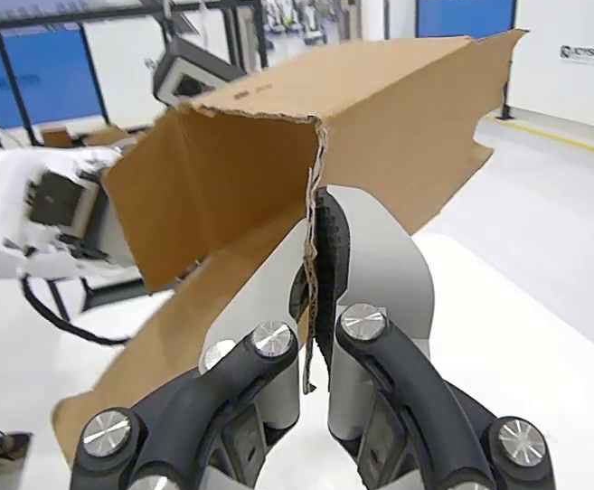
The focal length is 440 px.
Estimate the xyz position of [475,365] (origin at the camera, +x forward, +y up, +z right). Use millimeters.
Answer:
(460, -130, 183)

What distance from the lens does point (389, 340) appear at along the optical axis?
81 millimetres

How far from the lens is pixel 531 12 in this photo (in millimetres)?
2971

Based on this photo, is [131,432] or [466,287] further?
[466,287]

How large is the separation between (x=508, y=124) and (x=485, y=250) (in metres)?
2.017

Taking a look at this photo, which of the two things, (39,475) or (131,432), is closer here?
(131,432)

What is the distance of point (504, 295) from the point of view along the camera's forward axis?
0.550 m

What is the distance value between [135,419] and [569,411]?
0.446 meters

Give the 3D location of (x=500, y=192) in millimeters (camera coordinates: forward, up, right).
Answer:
(2387, 290, 1117)

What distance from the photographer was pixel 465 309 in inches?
21.06

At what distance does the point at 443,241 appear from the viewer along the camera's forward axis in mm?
669

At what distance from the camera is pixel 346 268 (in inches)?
3.88

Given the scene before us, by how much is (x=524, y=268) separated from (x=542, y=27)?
223.9 centimetres

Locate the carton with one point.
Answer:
[319, 147]

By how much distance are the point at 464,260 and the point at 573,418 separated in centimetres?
26.9

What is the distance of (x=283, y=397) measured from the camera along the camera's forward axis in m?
0.087

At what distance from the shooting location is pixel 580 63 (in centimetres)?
278.6

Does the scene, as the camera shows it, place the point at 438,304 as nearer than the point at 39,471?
No
